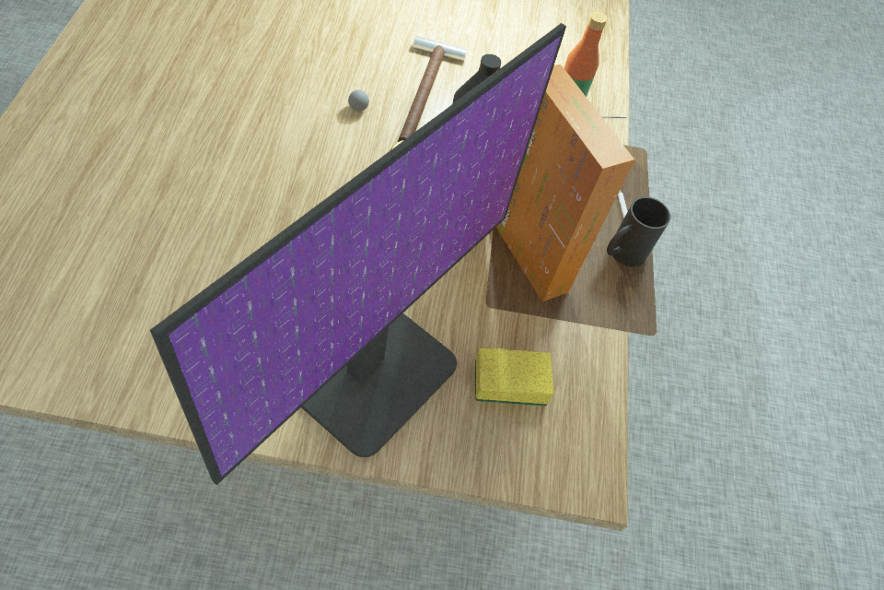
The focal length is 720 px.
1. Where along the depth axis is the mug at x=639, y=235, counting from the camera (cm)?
Maybe 119.4 cm.
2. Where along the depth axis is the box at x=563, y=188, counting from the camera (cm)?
Maybe 103.1 cm.
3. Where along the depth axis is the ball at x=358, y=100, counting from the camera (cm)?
Maybe 135.3 cm.
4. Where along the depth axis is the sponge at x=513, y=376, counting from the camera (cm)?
Maybe 106.8 cm.
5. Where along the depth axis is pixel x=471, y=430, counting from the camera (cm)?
Maybe 105.6 cm.
